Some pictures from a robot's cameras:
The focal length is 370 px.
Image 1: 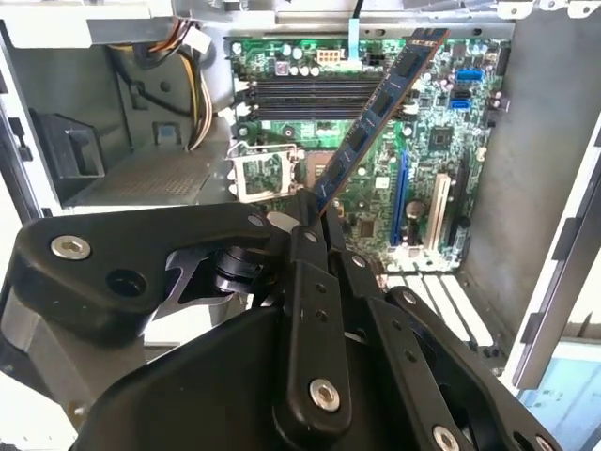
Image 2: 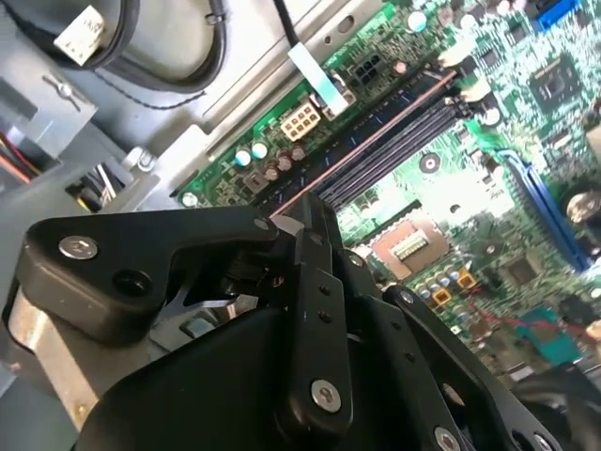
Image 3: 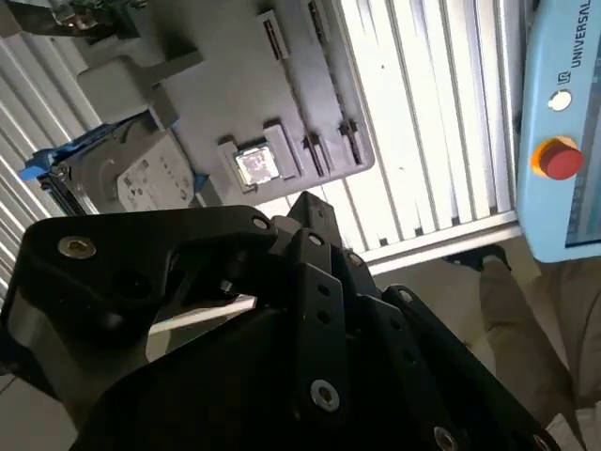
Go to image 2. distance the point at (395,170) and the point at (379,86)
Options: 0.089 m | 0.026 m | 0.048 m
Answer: 0.048 m
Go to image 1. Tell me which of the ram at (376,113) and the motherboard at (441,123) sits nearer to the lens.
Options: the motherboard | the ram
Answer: the ram
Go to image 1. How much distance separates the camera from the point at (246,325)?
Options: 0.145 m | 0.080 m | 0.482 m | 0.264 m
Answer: 0.080 m
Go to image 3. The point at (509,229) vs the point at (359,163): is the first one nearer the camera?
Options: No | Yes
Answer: No
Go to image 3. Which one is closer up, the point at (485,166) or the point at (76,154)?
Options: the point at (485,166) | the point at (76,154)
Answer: the point at (76,154)
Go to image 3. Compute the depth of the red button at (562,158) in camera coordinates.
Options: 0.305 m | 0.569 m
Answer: 0.305 m
